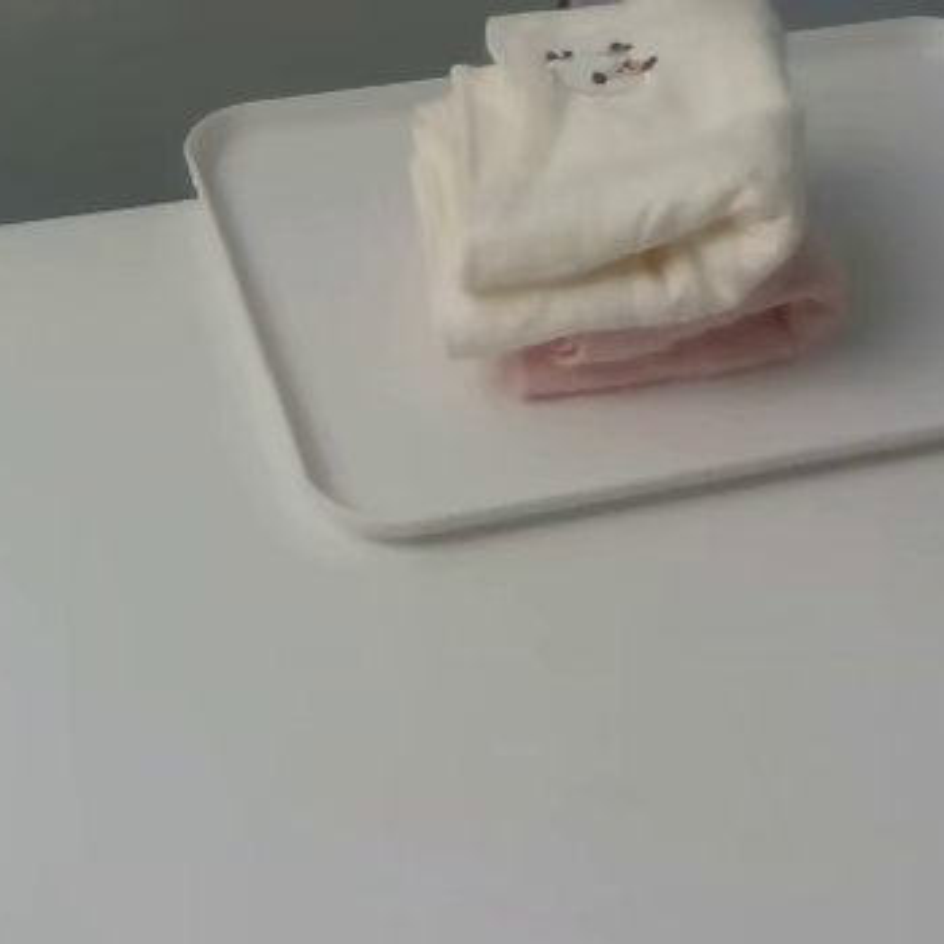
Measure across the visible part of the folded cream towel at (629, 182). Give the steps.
Physical size ≈ 12.9 cm
Edge pixels: (417, 211), (799, 160)
Size in the image = √((799 − 417)² + (211 − 160)²) = 385 px
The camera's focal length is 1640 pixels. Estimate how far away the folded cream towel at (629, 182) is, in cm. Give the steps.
Distance from the camera = focal length × physical size / size in the image = 1640 × 12.9 / 385 = 55.0 cm
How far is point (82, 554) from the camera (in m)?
0.54
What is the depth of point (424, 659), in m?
0.52
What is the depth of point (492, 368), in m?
0.61
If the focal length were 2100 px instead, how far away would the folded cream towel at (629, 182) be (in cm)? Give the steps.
Distance from the camera = focal length × physical size / size in the image = 2100 × 12.9 / 385 = 70.4 cm
